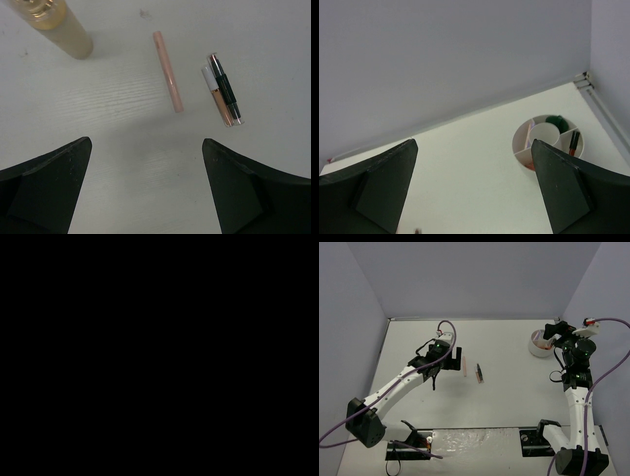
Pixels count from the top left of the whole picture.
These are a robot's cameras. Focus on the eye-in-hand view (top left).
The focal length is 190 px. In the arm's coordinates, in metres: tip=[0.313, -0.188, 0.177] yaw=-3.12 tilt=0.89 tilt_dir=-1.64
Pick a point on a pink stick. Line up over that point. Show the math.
Pink stick: pixel (167, 70)
Where the gripper would land: (139, 130)
Offset right in the picture ~ 0.043 m
Offset up in the picture ~ 0.095 m
Picture right, in the arm's axes = (cos(yaw), sin(yaw)) = (cos(-3.12), sin(-3.12)) = (-1.000, -0.022)
Picture up, in the arm's axes = (-sin(yaw), cos(yaw)) = (0.022, -1.000)
Move = offset right * picture right + offset up * picture up = 0.043 * (-1.000, -0.022) + 0.095 * (0.022, -1.000) = (-0.041, -0.096) m
New position = tip + move = (0.313, -0.188) + (-0.041, -0.096) = (0.272, -0.284) m
Length of the move = sqrt((-0.041)**2 + (-0.096)**2) = 0.104 m
Lined up to begin with (within 0.02 m)? 0.104 >= 0.02, so no
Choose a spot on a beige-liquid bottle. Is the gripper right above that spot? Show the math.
Beige-liquid bottle: pixel (53, 24)
Where the gripper would land: (139, 130)
Offset right in the picture ~ -0.088 m
Offset up in the picture ~ 0.108 m
Picture right, in the arm's axes = (cos(yaw), sin(yaw)) = (cos(-3.12), sin(-3.12)) = (-1.000, -0.022)
Picture up, in the arm's axes = (-sin(yaw), cos(yaw)) = (0.022, -1.000)
Move = offset right * picture right + offset up * picture up = -0.088 * (-1.000, -0.022) + 0.108 * (0.022, -1.000) = (0.090, -0.106) m
New position = tip + move = (0.313, -0.188) + (0.090, -0.106) = (0.403, -0.294) m
Length of the move = sqrt(0.090**2 + (-0.106)**2) = 0.139 m
Lined up (within 0.02 m)? 0.139 >= 0.02, so no
